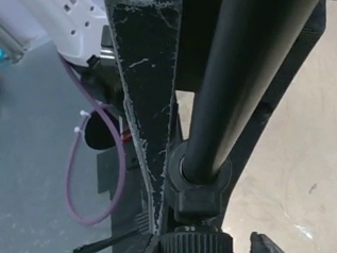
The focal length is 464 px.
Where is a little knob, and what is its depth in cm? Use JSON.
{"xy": [194, 248], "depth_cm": 13.1}
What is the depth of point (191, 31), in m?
0.149
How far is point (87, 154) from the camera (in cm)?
66.8
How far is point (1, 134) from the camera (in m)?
0.777
